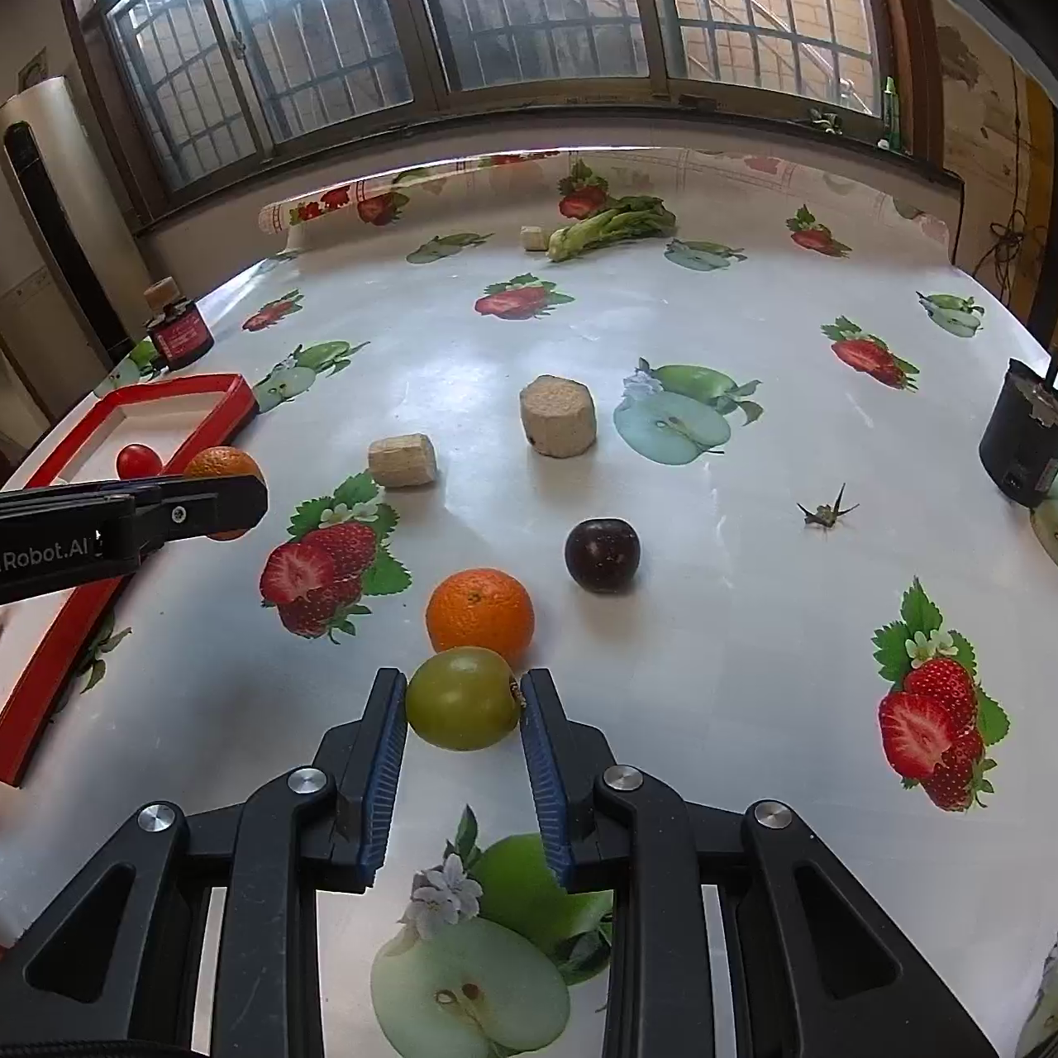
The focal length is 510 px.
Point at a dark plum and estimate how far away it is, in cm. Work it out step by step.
Position in the image: (602, 555)
Edges: (564, 556), (640, 556)
Size in pixels = 640 - 564 = 76 px
Physical size ~ 2.7 cm
Depth = focal length * physical size / size in pixels = 510 * 2.7 / 76 = 18.1 cm
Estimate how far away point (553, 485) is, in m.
0.22
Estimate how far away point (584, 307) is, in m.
0.33
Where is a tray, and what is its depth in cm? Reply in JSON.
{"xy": [236, 397], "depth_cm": 29.7}
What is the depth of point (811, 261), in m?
0.34
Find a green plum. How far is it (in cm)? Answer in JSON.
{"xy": [464, 699], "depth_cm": 11.1}
